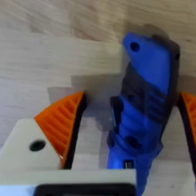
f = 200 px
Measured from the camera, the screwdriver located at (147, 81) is 15.8 cm away.
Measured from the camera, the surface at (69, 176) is 11.3 cm away.
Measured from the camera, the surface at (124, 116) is 18.5 cm away.
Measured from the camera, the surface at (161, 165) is 24.9 cm away.
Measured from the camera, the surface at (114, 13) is 16.7 cm away.
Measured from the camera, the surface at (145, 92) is 16.3 cm away.
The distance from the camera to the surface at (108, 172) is 11.1 cm.
